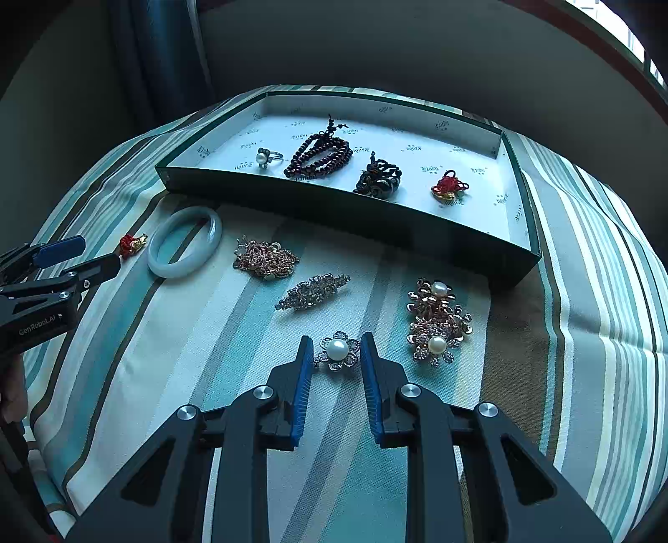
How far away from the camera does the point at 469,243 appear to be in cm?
13.8

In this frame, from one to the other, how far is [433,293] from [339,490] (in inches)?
4.56

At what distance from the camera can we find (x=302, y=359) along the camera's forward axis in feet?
0.339

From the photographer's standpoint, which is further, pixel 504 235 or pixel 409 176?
pixel 409 176

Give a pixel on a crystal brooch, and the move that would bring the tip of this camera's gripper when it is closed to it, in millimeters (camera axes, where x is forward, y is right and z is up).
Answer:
(313, 291), offset (14, -15, 30)

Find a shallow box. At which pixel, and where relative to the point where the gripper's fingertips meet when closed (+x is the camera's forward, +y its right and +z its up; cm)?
[334, 204], offset (2.8, -0.3, 8.4)

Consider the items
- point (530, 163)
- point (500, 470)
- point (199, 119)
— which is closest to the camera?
point (500, 470)

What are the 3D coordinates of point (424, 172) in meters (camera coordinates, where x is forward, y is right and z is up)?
(0.217, 0.082, 0.101)

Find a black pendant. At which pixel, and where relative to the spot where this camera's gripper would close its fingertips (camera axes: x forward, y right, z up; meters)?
(378,177), offset (0.069, 0.032, 0.121)

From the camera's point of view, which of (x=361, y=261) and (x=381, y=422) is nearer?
(x=381, y=422)

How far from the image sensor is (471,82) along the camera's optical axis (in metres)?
0.469

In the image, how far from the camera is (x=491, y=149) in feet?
0.801

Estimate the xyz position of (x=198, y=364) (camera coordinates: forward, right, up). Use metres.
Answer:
(0.127, -0.080, -0.049)

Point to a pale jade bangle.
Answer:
(186, 241)

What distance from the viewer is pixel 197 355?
0.425 feet

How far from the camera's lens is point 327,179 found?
21.0 cm

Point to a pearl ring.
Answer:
(267, 158)

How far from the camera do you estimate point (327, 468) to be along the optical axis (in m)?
0.098

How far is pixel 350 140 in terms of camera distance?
25.2 centimetres

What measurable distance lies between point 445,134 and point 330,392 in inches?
12.13

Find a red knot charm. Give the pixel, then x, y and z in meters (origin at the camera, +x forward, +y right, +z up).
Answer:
[449,186], at (0.188, 0.092, 0.077)

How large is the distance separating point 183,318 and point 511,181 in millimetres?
292

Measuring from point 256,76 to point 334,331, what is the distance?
3.058 feet
